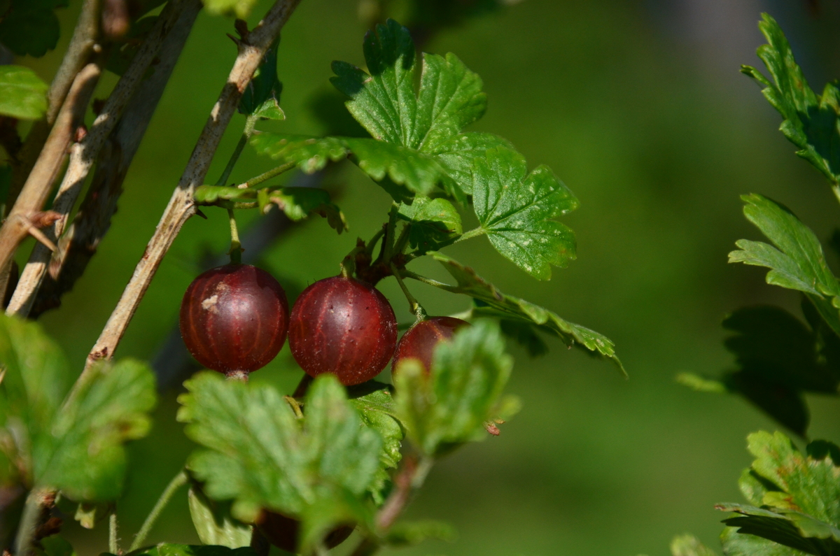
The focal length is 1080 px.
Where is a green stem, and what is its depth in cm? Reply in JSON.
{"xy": [239, 149], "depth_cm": 16.1}
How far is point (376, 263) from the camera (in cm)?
17.5
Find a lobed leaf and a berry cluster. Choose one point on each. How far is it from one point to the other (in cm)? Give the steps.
Lobed leaf: at (277, 446), depth ≈ 12.9 cm
Berry cluster: at (314, 326), depth ≈ 16.2 cm
Difference in the image plane ≈ 1.3 cm
Depth difference = 16.2 - 12.9 = 3.3 cm
Distance = √(difference in the image plane² + depth difference²) = √(1.3² + 3.3²) = 3.5 cm
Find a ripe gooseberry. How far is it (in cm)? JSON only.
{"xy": [234, 318], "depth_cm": 15.9}
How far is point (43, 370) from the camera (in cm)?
13.1
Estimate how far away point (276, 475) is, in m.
0.13
